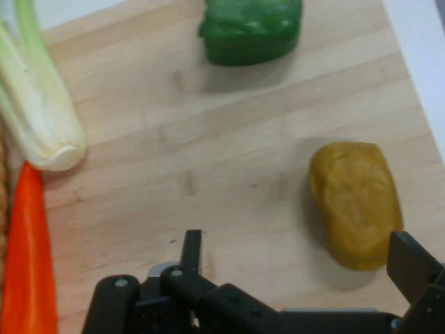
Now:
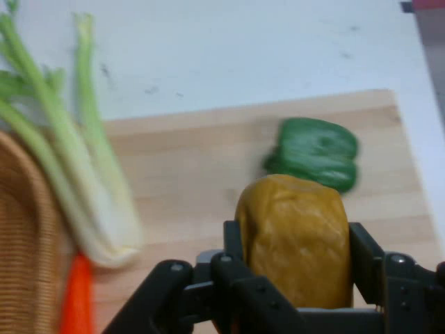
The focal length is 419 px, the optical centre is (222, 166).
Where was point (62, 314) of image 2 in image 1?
[13, 221]
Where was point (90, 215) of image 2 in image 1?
[23, 118]
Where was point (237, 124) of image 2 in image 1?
[176, 1]
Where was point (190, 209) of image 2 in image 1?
[134, 100]
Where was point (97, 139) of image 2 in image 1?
[27, 42]
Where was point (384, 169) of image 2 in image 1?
[346, 16]
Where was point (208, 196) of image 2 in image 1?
[152, 84]
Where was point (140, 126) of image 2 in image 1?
[75, 23]
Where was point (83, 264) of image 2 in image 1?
[28, 171]
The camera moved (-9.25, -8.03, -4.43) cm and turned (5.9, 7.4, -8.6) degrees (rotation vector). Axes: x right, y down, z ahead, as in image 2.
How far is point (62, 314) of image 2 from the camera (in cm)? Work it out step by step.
Match in image 1: (13, 221)
Lens distortion: small
Corrected for the turn = (13, 221) rotated by (-5.9, -7.4, 8.6) degrees = (-74, 232)
Parallax in x = -74 - 62 = -136 px
Pixels from centre = -74 - 222 = -296 px
Depth = (focal length × move right - pixels from centre × move ahead) / parallax = (419 × (-9.25) - (-296) × (-4.43)) / (-136) = (-3875.75 - 1311.28) / (-136) = -5187.03 / (-136) = 38.1 cm
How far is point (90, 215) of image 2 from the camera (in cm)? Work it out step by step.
Match in image 1: (23, 118)
Lens distortion: small
Corrected for the turn = (23, 118) rotated by (-5.9, -7.4, 8.6) degrees = (-38, 124)
Parallax in x = -38 - 90 = -128 px
Pixels from centre = -38 - 222 = -260 px
Depth = (focal length × move right - pixels from centre × move ahead) / parallax = (419 × (-9.25) - (-260) × (-4.43)) / (-128) = (-3875.75 - 1151.8) / (-128) = -5027.55 / (-128) = 39.3 cm
